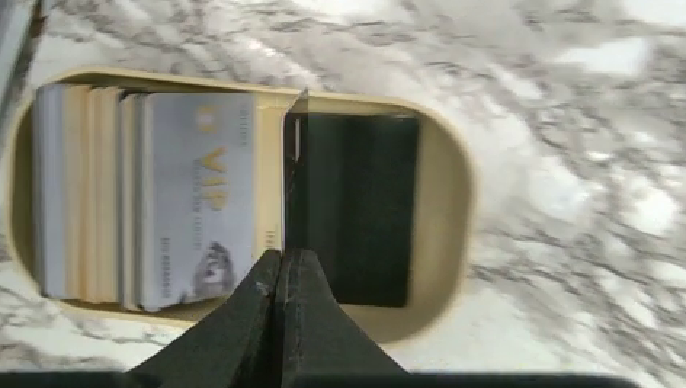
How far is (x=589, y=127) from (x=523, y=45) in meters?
0.047

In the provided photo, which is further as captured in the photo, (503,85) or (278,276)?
(503,85)

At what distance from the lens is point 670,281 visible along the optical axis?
11.63 inches

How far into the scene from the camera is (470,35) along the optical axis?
11.11 inches

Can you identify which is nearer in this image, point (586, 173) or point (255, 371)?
point (255, 371)

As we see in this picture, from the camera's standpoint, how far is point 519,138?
11.33 inches

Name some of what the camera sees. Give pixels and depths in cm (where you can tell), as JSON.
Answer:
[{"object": "tan oval tray", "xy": [442, 199], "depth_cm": 28.1}, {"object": "thin credit card", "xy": [287, 169]}]

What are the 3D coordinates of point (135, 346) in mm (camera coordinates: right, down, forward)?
(-101, 74, 302)

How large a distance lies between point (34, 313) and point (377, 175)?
18.0 centimetres

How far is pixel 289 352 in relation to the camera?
0.085 metres

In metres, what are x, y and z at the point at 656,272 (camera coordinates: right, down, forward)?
(0.143, 0.036, 0.295)

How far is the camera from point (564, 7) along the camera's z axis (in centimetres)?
28.0

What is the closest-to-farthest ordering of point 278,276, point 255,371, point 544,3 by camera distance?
point 255,371, point 278,276, point 544,3

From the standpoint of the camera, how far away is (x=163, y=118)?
244mm

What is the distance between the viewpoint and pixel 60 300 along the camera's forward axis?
0.818ft

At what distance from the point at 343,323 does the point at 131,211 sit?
168mm

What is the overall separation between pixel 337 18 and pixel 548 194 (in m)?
0.124

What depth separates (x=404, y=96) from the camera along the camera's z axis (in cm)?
28.6
